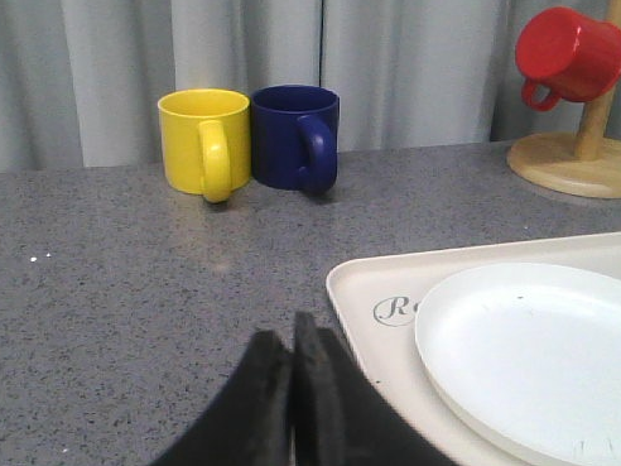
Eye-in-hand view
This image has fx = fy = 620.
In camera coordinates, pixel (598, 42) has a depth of 21 in.
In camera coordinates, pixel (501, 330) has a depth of 17 in.
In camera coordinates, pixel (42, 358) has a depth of 15 in.
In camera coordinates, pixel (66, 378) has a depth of 15 in.
